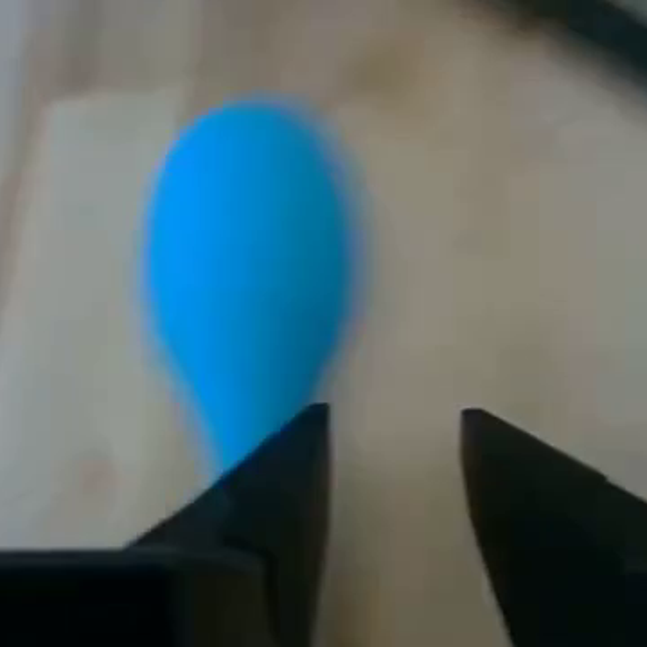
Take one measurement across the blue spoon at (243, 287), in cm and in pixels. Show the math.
Actual span ≈ 5.5 cm
Opposite edges: (144, 287), (351, 287)
Apparent span = 351 − 144 = 207 px
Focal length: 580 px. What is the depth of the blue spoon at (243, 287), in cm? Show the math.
Distance = focal length × actual span / apparent span = 580 × 5.5 / 207 = 15.4 cm
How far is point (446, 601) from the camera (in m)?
0.12
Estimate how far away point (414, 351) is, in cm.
13.9
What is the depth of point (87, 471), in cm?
14.1
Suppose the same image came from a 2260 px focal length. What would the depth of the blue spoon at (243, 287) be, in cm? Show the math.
Distance = focal length × actual span / apparent span = 2260 × 5.5 / 207 = 60.0 cm
